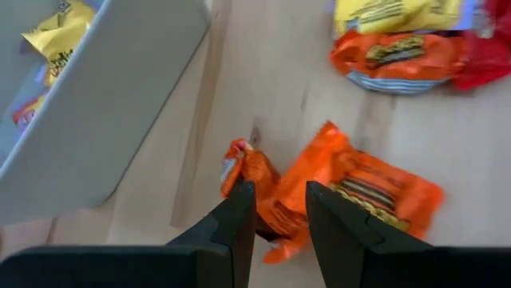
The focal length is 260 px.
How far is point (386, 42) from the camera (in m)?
0.15
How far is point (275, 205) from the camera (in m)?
0.14
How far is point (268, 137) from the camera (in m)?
0.17
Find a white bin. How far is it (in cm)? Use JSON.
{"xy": [65, 161], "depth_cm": 13.0}
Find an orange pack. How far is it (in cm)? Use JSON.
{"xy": [394, 63], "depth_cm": 15.0}
